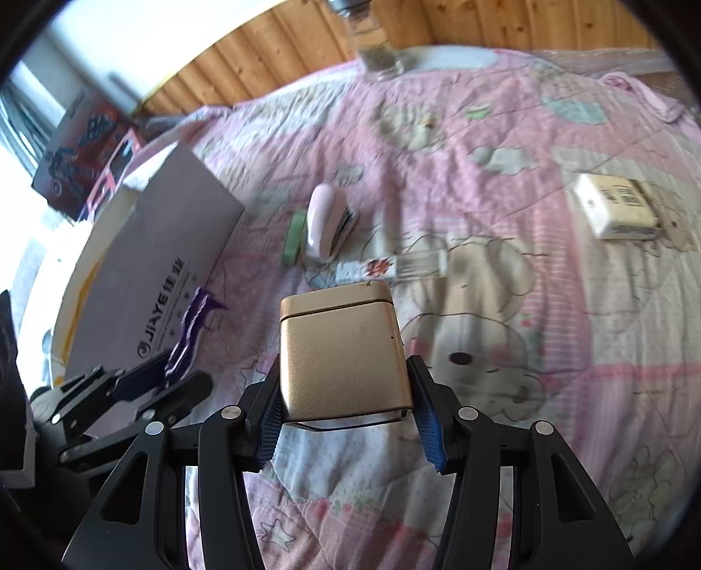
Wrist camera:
- At which pixel can you see a small tube, and how far away, in m? It may not be in the frame, in which case answer "NOT_FOUND".
- (390, 268), 0.186 m
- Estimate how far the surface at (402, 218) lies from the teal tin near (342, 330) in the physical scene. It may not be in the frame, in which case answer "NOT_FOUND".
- NOT_FOUND
- Point to a gold tin, then give the depth in m. It may not be in the frame, in which case answer "NOT_FOUND".
- (344, 351), 0.096 m
